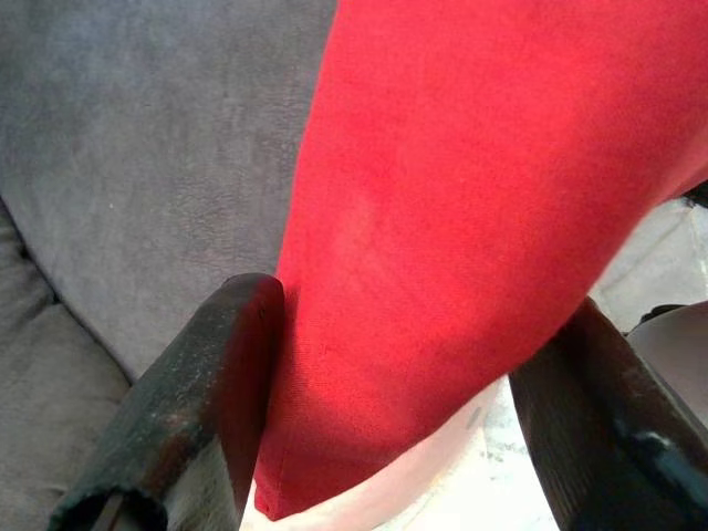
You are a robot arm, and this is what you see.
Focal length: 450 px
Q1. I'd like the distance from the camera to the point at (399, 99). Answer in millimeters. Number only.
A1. 64

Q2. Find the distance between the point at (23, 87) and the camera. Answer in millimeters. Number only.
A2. 390

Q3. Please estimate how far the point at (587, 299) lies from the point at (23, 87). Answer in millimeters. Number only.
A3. 479

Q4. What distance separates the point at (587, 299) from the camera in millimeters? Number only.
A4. 70

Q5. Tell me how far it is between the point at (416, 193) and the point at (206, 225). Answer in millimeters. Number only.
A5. 279

